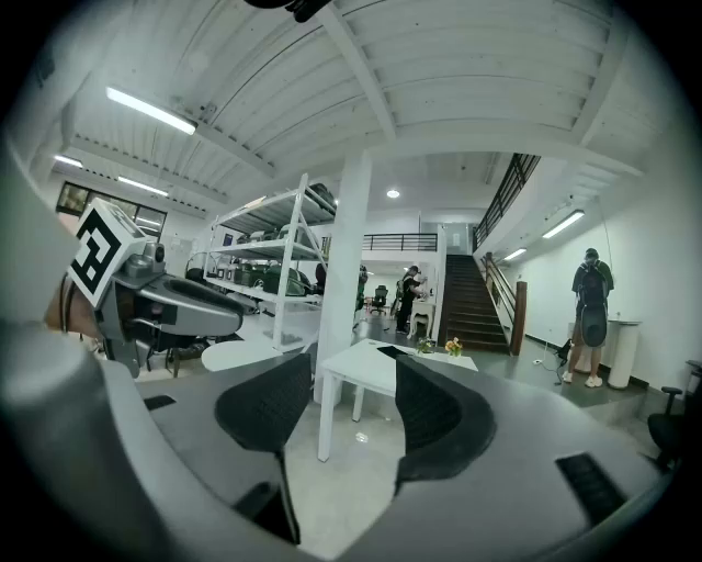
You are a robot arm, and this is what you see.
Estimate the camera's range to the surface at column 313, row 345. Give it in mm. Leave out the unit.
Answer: 1513
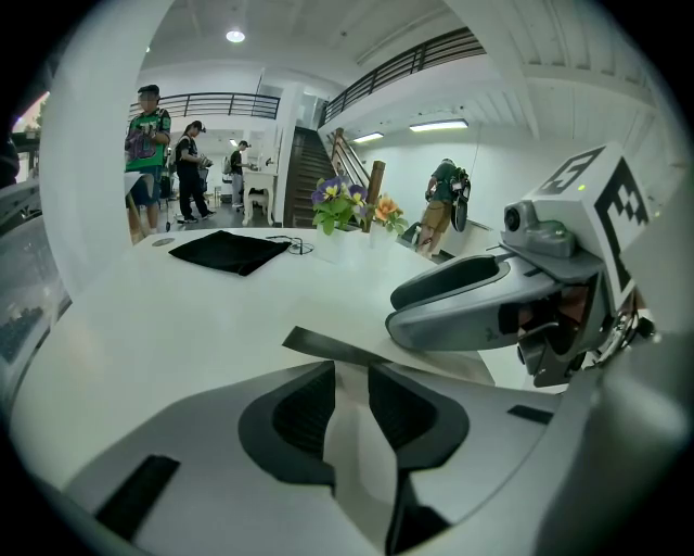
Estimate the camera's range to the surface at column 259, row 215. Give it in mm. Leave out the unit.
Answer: 2637
